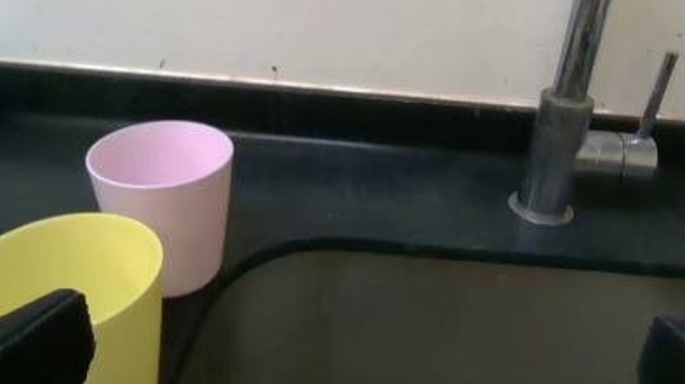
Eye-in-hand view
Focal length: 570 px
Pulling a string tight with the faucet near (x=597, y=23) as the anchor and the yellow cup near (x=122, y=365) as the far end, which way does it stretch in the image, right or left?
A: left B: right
A
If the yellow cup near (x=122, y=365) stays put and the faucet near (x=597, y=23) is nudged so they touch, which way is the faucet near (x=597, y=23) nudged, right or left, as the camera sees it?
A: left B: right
A
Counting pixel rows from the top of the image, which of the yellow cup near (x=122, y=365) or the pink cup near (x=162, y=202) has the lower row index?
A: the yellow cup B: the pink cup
B
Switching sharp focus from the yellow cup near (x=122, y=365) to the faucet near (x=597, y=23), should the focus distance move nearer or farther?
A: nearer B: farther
B
